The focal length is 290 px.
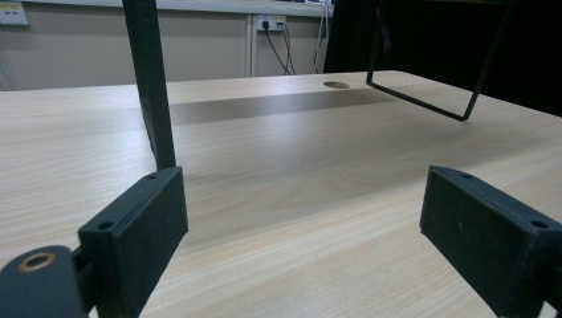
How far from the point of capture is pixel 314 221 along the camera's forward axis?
192mm

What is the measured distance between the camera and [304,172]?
0.249 meters

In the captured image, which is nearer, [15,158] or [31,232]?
[31,232]

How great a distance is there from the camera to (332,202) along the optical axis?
213 millimetres

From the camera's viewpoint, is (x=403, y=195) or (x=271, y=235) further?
(x=403, y=195)

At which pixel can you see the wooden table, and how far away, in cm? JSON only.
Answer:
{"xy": [279, 159], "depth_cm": 26.7}

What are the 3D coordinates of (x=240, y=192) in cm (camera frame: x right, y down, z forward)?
(-3.0, 2.5, 21.5)

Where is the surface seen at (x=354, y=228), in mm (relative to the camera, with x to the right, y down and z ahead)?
(48, 45, 188)

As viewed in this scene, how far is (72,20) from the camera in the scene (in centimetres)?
117.8

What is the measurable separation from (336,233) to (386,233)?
3.4cm

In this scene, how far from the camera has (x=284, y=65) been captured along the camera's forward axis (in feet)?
5.801

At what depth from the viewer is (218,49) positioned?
149.8 centimetres

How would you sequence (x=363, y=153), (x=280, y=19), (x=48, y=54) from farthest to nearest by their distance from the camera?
(x=280, y=19), (x=48, y=54), (x=363, y=153)

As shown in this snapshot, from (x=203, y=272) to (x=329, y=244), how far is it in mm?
74

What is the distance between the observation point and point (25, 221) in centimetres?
17.3

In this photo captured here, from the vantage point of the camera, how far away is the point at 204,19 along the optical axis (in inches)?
55.23

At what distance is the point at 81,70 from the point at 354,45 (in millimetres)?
1381

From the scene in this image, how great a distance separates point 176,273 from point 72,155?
17.4cm
